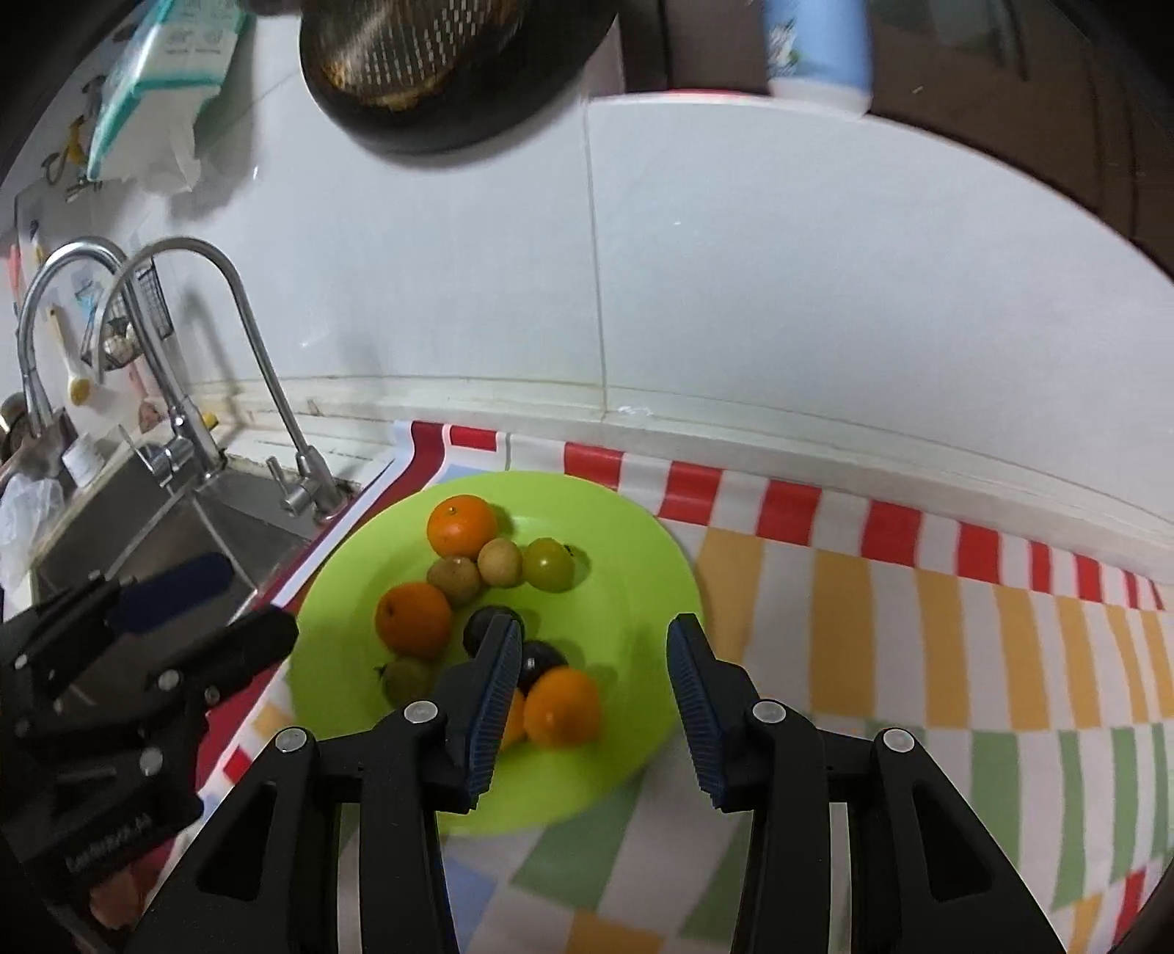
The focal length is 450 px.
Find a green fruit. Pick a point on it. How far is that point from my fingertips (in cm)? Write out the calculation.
Where the fingertips would meet: at (597, 629), depth ≈ 12.9 cm
Green fruit: at (548, 564), depth ≈ 22.8 cm
Forward = object depth - fingertip depth = 22.8 - 12.9 = 9.9 cm
Right of the fingertips ≈ -2.4 cm
Down from the fingertips ≈ -0.6 cm
Total distance = √(forward² + right² + down²) = √(9.9² + (-2.4)² + (-0.6)²) = 10.2 cm
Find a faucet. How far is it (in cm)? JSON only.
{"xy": [315, 485], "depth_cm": 31.1}
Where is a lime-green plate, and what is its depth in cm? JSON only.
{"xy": [609, 624], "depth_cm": 21.8}
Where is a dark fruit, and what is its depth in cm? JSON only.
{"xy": [540, 657], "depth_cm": 18.6}
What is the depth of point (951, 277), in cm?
16.2
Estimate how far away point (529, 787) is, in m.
0.153
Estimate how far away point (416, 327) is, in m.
0.304
